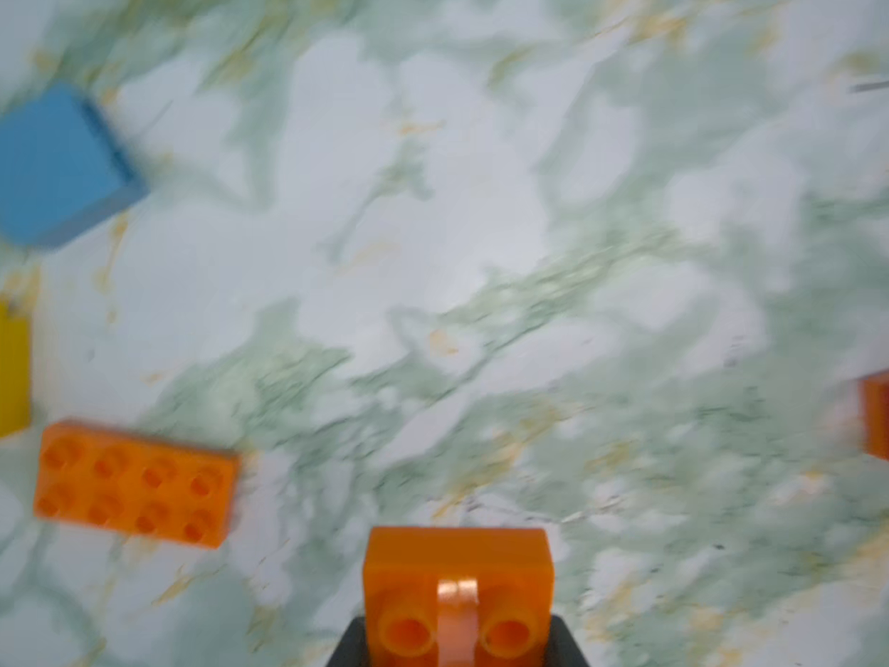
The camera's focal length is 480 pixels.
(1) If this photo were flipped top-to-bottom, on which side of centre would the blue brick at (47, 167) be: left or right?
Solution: left
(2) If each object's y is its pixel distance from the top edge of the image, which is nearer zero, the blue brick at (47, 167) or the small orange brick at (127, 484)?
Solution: the blue brick
